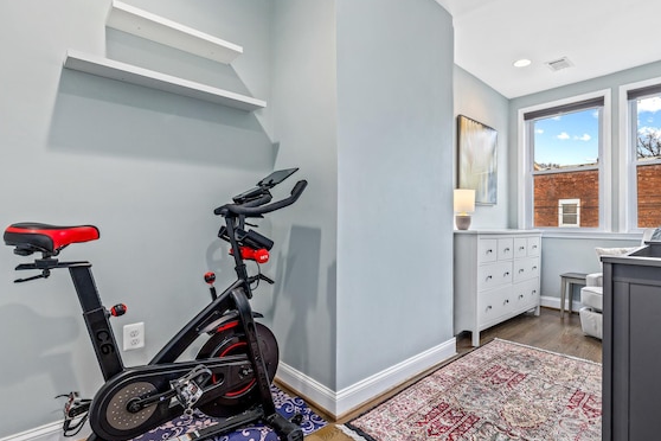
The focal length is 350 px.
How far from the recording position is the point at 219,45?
1.88m

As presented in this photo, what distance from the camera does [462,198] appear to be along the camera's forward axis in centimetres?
323

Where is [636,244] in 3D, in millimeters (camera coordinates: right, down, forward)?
(3023, 240, 3331)

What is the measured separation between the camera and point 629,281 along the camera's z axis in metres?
1.09

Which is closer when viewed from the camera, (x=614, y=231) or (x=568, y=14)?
(x=568, y=14)

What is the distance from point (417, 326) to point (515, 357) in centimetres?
84

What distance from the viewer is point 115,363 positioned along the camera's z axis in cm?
138

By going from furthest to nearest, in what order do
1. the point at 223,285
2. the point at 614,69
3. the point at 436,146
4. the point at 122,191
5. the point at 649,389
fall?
the point at 614,69, the point at 436,146, the point at 223,285, the point at 122,191, the point at 649,389

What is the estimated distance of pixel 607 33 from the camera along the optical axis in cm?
284

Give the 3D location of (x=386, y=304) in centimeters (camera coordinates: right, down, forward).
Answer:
(34, 50, 210)

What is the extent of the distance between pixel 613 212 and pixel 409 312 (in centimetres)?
285

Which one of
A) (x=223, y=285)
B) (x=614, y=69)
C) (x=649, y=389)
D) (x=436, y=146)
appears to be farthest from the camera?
(x=614, y=69)

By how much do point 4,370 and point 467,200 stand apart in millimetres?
3200

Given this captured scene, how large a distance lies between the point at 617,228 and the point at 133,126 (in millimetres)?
4341

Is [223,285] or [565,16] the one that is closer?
[223,285]

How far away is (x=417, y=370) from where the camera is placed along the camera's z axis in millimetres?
2271

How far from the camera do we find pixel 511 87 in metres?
3.98

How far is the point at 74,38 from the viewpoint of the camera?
164 centimetres

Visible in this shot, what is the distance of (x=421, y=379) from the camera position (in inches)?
85.7

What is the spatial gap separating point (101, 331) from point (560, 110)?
4.68 metres

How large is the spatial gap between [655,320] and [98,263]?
2167mm

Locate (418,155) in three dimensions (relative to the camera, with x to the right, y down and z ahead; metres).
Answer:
(0.59, -0.43, 2.33)

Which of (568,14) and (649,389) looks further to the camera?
(568,14)
